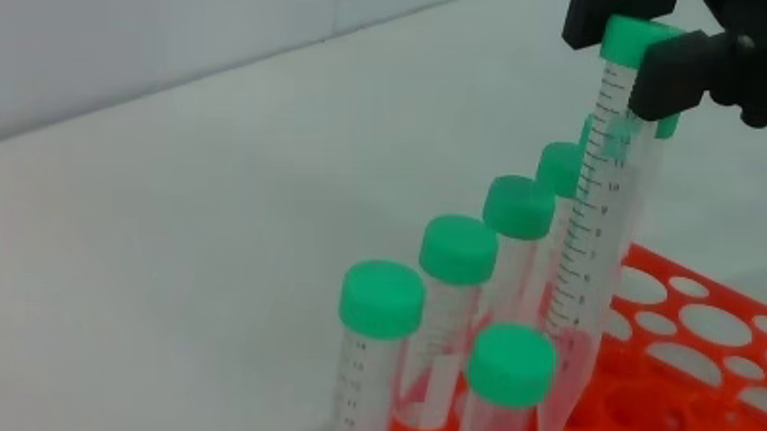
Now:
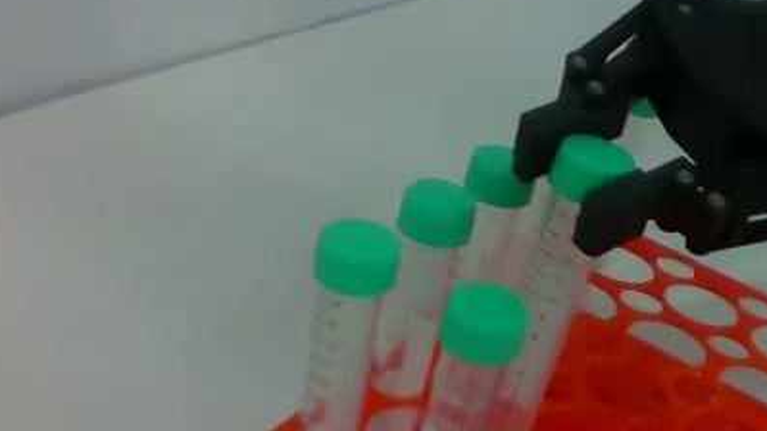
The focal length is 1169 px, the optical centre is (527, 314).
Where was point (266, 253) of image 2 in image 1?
[282, 276]
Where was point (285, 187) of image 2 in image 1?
[299, 208]
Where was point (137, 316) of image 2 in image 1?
[156, 345]
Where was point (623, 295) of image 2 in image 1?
[638, 317]
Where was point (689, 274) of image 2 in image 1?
[703, 293]
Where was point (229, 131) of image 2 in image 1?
[242, 152]
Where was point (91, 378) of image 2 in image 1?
[113, 409]
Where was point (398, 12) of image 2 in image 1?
[406, 24]
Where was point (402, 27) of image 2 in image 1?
[410, 40]
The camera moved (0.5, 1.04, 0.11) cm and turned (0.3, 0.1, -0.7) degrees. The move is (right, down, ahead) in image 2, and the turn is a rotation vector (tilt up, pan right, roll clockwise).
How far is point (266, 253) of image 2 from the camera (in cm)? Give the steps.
Match in image 1: (282, 276)
Lens distortion: small
Without the rotation = (282, 276) rotated by (-0.3, -0.1, 0.7) degrees = (280, 279)
Disparity in y = 279 - 253 = 26 px
Pixels from centre = 279 - 314 = -35 px
Depth = (focal length * move down - pixels from centre * move ahead) / disparity = (1169 * 1.04 - (-35) * 0.11) / 26 = (1215.76 - (-3.85)) / 26 = 1219.61 / 26 = 46.9 cm
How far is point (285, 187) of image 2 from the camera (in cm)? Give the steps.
Match in image 1: (299, 208)
Lens distortion: small
Without the rotation = (299, 208) rotated by (-0.3, -0.1, 0.7) degrees = (298, 211)
Disparity in y = 211 - 187 = 24 px
Pixels from centre = 211 - 314 = -103 px
Depth = (focal length * move down - pixels from centre * move ahead) / disparity = (1169 * 1.04 - (-103) * 0.11) / 24 = (1215.76 - (-11.33)) / 24 = 1227.09 / 24 = 51.1 cm
